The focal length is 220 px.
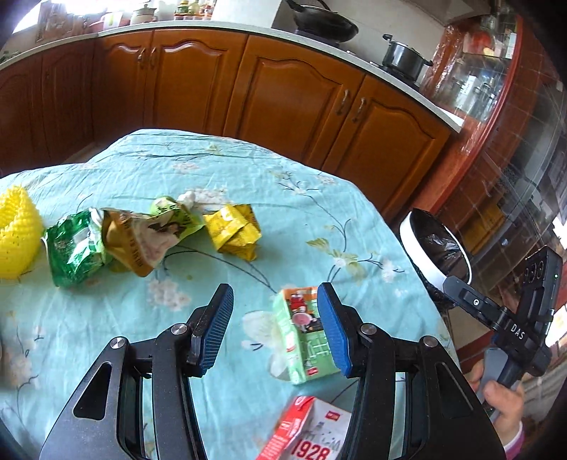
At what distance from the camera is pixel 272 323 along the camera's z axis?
0.192 metres

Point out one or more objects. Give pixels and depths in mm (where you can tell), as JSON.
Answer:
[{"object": "green foil bag", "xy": [73, 248]}, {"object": "green carton", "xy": [301, 340], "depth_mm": 159}, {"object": "yellow crumpled wrapper", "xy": [234, 232], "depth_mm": 203}, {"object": "floral tablecloth", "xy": [149, 166], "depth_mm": 292}]

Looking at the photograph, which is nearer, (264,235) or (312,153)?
(264,235)

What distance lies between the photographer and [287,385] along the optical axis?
152mm

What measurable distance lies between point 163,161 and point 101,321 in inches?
10.31

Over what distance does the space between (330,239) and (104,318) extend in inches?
11.22

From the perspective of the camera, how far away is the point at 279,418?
0.129m

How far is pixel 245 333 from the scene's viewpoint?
17.8cm

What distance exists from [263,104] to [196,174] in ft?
1.999

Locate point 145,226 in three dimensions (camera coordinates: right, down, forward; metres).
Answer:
(-0.112, -0.006, 0.169)

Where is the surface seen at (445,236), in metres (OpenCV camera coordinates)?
(0.412, 0.009, 0.404)

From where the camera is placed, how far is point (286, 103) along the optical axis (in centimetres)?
73.8

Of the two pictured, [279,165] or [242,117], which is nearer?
[279,165]

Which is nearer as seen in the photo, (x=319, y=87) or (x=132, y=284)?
(x=132, y=284)

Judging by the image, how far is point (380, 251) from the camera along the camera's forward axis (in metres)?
0.312

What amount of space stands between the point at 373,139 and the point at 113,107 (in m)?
1.295

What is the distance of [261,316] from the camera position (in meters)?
0.195

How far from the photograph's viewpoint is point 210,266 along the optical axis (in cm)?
21.5
